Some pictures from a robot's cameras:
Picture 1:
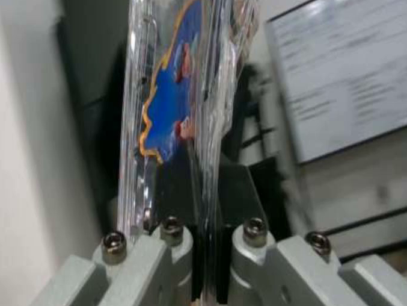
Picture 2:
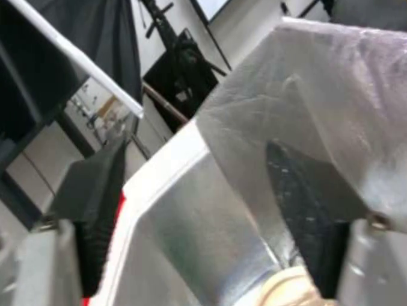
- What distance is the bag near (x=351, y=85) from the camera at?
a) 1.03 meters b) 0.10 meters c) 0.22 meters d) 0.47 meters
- c
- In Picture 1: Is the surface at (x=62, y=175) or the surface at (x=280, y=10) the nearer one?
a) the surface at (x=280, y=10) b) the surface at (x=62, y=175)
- b
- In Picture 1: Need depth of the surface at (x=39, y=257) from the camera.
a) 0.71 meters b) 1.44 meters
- a
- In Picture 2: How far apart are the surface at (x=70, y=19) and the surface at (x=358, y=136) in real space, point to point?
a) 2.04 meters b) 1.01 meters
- b
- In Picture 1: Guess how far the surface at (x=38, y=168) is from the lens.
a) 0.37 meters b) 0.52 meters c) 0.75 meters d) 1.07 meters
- c
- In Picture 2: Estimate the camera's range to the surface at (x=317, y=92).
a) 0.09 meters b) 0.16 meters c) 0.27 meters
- c
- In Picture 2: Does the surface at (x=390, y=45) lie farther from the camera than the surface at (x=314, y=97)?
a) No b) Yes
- a
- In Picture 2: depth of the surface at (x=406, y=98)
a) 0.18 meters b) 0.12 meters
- a
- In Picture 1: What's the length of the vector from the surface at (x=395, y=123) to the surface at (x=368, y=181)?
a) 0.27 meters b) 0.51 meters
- b
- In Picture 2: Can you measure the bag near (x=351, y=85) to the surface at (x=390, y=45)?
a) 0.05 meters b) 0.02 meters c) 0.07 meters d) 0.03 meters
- a
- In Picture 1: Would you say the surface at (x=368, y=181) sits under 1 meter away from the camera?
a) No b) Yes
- a
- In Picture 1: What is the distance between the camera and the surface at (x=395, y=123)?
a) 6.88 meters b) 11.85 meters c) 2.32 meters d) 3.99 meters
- c
